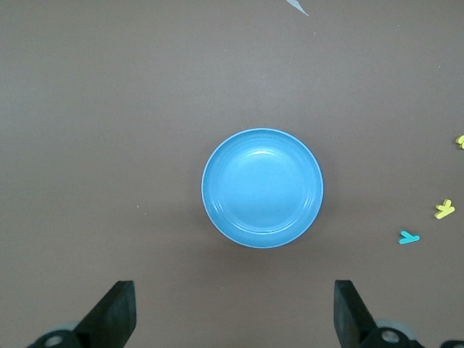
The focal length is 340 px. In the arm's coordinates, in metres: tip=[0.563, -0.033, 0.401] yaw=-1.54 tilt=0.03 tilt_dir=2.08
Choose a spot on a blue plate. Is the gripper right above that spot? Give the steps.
Blue plate: pixel (263, 184)
Where the gripper would land: (257, 173)
Offset right in the picture ≈ 0.009 m
Offset up in the picture ≈ -0.019 m
Picture right, in the arm's axes = (cos(yaw), sin(yaw)) = (cos(-1.54), sin(-1.54)) = (0.031, -1.000)
Picture up, in the arm's axes = (-sin(yaw), cos(yaw)) = (1.000, 0.031)
Move = offset right * picture right + offset up * picture up = 0.009 * (0.031, -1.000) + (-0.019) * (1.000, 0.031) = (-0.019, -0.010) m
Goal = tip + move = (0.563, -0.033) + (-0.019, -0.010) = (0.544, -0.043) m
Distance to move = sqrt((-0.019)^2 + (-0.010)^2) = 0.021 m
Lined up (within 0.02 m)? 0.021 >= 0.02, so no
